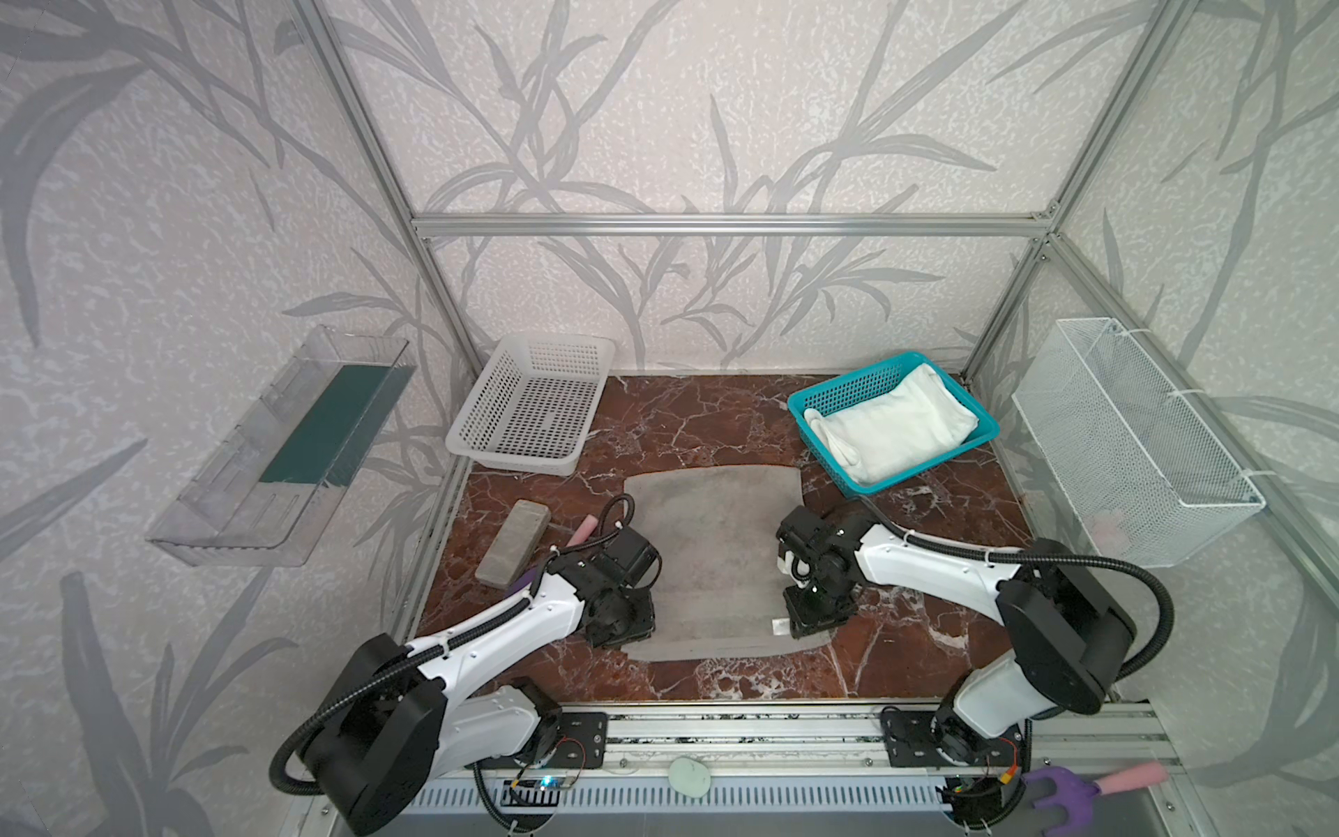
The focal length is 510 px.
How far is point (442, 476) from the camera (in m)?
1.124
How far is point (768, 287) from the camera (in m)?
1.114
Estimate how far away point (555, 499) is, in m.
1.027
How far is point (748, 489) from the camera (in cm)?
103.0
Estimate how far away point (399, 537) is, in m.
0.976
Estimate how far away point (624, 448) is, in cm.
111.4
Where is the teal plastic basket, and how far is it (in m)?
(860, 384), 1.129 m
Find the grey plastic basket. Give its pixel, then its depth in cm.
(538, 395), 120.4 cm
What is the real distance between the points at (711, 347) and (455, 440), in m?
0.596
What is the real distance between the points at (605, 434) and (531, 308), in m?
0.326
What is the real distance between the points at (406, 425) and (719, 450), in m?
0.623
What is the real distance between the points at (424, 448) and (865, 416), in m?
0.932
